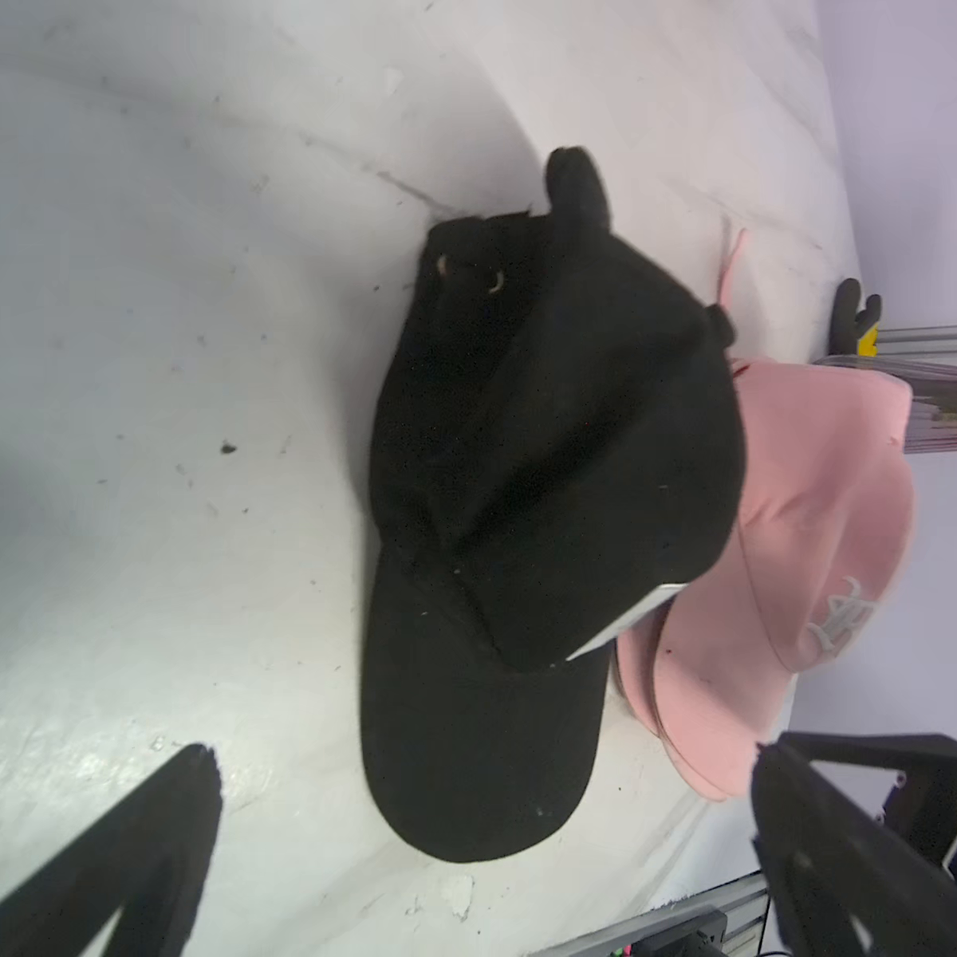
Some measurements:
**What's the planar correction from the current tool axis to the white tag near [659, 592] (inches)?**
2.2 in to the right; 1.1 in down

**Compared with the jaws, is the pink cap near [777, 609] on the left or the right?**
Right

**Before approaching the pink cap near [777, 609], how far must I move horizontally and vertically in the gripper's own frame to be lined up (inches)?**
6.3 in to the right; 4.4 in down

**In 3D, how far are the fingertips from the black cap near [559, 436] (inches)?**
3.3 in

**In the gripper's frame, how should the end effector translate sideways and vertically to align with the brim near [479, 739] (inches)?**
0.2 in to the left; 4.3 in down

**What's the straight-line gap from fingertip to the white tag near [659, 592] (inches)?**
4.1 in

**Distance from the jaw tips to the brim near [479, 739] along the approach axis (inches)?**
3.7 in

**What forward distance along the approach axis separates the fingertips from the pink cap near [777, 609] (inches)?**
6.8 in

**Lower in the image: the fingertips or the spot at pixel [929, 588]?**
The fingertips

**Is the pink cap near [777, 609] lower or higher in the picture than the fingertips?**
Higher

